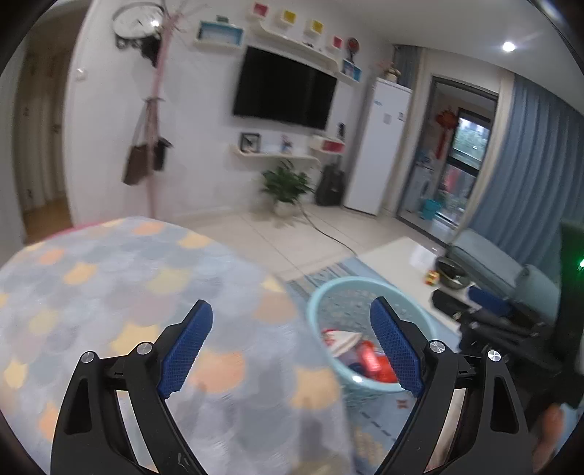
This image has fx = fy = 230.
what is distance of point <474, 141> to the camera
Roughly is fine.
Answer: The camera is 2.8 meters from point <474, 141>.
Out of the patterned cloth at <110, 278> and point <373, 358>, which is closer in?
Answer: The patterned cloth at <110, 278>, by the look of it.
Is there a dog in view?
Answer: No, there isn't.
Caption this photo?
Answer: A gripper is held over a bright living space with a patterned surface in the foreground.
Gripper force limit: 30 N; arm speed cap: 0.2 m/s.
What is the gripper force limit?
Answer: 30 N
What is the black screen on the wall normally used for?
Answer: Watching videos or shows
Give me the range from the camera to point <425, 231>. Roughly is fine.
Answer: Somewhere near 2.8 meters.
